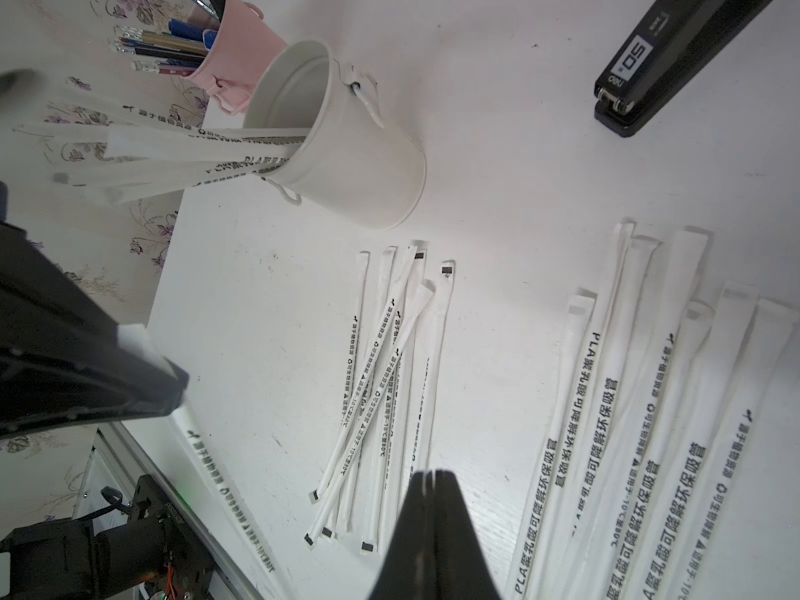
> What's the offset between my fingertips and the small white bucket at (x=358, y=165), per axis of my own frame? I need it in centimeters. A rough figure will do.
5 left, 6 up and 19 forward
> Fingertips: closer than 92 cm to the pink cup?
yep
